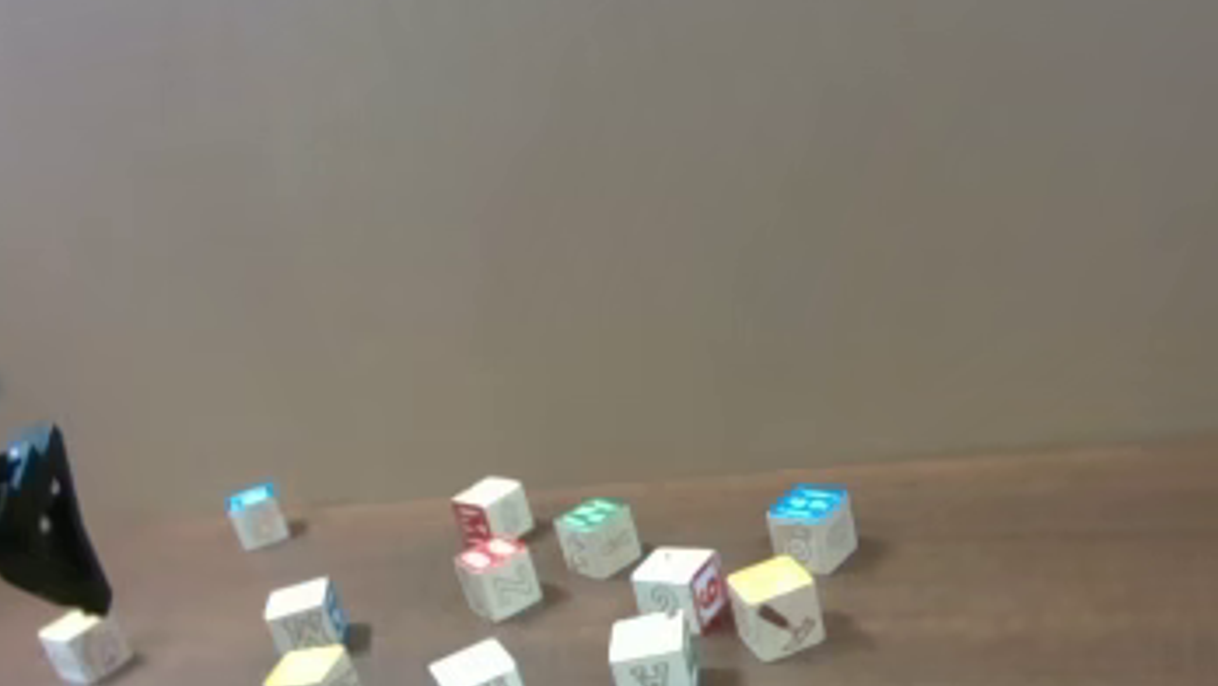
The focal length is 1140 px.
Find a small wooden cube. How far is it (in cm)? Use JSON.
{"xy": [775, 586], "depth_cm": 47.0}
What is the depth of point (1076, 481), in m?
0.56
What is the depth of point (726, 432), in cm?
65.7
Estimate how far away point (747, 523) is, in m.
0.60
